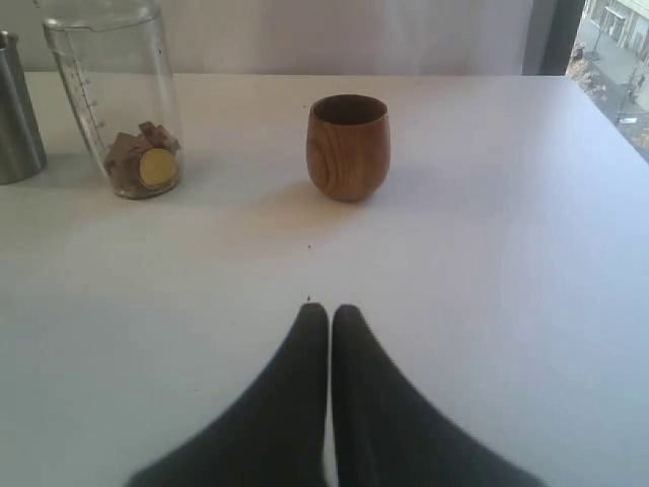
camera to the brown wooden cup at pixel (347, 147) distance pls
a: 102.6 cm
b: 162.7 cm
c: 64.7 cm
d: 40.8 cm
d: 40.8 cm
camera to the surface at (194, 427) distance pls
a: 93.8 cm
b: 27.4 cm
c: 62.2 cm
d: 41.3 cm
b: 27.4 cm
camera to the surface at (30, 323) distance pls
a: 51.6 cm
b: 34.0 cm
b: 34.0 cm
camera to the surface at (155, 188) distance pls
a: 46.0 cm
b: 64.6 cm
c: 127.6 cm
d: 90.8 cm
a: 46.0 cm
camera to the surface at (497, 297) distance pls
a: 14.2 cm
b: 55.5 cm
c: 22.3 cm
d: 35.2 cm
d: 35.2 cm
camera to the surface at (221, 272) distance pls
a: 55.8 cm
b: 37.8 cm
b: 37.8 cm
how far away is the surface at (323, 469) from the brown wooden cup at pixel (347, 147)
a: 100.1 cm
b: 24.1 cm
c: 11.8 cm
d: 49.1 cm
b: 24.1 cm
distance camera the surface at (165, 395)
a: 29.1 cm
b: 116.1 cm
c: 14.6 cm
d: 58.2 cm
a: 29.1 cm
